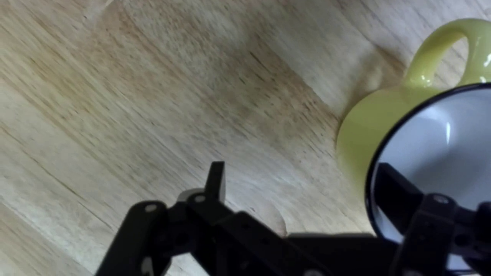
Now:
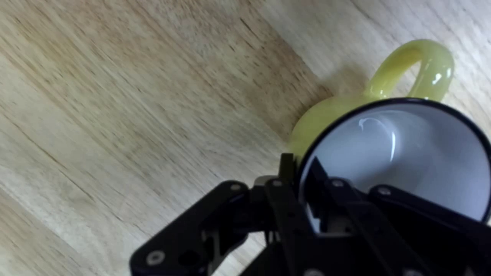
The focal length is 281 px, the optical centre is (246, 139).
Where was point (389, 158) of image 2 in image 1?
moved
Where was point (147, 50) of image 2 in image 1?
[159, 86]
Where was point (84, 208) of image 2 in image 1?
[103, 237]
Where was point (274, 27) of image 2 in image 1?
[284, 59]
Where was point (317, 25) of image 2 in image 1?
[327, 56]
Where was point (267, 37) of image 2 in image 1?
[277, 69]
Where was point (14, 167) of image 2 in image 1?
[34, 199]
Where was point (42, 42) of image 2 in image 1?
[56, 80]
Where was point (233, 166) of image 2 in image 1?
[246, 194]
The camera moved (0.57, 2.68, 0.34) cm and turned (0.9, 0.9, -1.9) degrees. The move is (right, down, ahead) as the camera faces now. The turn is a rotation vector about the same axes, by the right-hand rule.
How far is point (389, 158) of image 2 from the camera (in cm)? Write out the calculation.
Same point in image 1: it moved, so can't triangulate
Estimated depth ≈ 20.1 cm
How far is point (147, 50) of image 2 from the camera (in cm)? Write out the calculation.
Same point in image 1: (159, 86)
Lens distortion: small
Without the rotation = (159, 86) rotated by (-0.9, -0.9, 1.9) degrees = (156, 87)
Shift in y = 87 - 50 = 37 px
Pixels from centre = 87 - 139 = -52 px
Depth = (focal length · move down - pixels from centre · move ahead) / shift = (281 · 2.68 - (-52) · 0.34) / 37 = (753.08 - (-17.68)) / 37 = 770.76 / 37 = 20.8 cm
